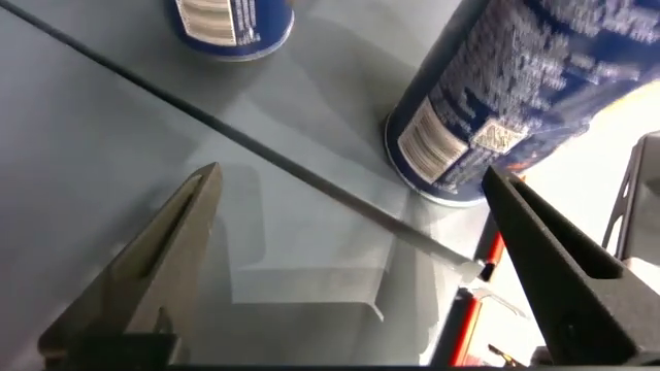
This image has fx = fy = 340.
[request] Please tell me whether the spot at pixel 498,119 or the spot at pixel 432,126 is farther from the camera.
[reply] Probably the spot at pixel 432,126.
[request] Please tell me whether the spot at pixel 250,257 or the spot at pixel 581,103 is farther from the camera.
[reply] Probably the spot at pixel 250,257.
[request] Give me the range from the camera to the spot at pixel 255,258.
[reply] Maybe 13.8cm.
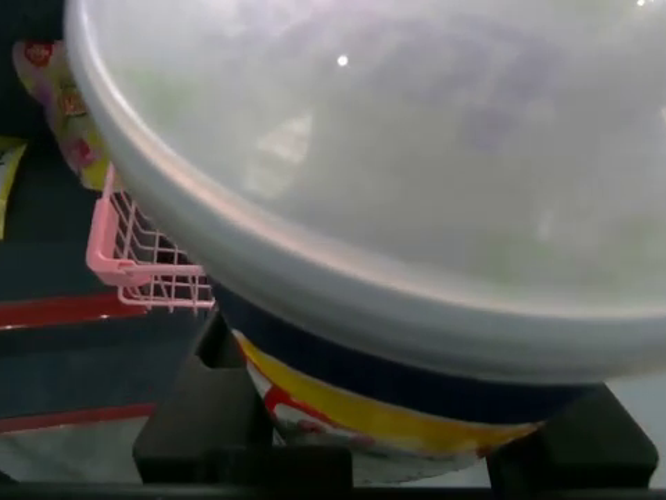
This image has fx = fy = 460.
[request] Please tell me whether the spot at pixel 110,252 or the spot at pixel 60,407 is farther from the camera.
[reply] Probably the spot at pixel 60,407.
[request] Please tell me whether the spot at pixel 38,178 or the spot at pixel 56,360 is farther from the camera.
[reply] Probably the spot at pixel 56,360.
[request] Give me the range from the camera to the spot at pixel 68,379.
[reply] Maybe 93.4cm.
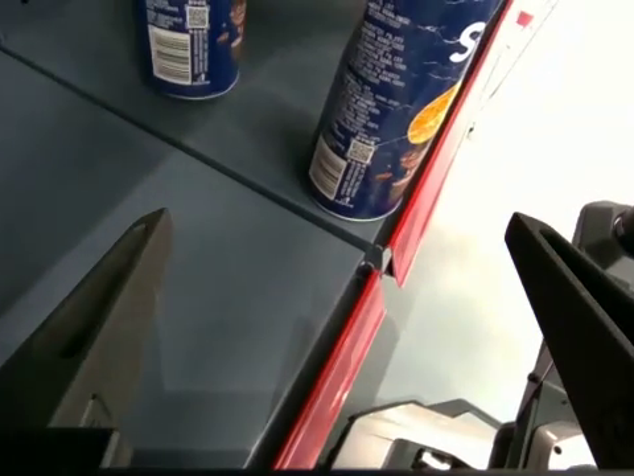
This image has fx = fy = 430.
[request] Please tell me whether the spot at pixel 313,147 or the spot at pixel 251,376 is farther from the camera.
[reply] Probably the spot at pixel 313,147.
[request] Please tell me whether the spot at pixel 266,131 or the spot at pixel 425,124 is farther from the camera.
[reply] Probably the spot at pixel 266,131.
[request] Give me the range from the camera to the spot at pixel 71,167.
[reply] Maybe 24.7cm.
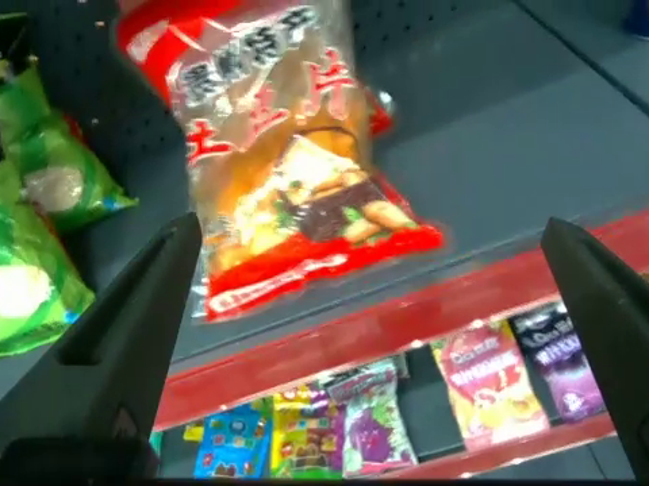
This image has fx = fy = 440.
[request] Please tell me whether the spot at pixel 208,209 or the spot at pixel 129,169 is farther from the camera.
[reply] Probably the spot at pixel 129,169.
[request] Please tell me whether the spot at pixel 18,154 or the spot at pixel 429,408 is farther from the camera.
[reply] Probably the spot at pixel 429,408.
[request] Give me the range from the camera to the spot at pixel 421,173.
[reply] Maybe 33.9cm.
